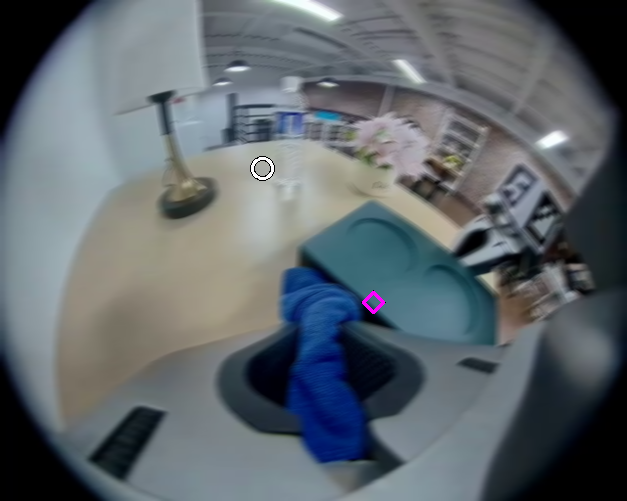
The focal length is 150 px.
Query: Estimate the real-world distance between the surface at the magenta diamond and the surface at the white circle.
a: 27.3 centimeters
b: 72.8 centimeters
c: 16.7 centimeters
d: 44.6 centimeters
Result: d
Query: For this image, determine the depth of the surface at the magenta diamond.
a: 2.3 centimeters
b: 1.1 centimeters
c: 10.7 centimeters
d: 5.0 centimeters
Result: c
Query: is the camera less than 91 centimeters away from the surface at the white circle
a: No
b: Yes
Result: b
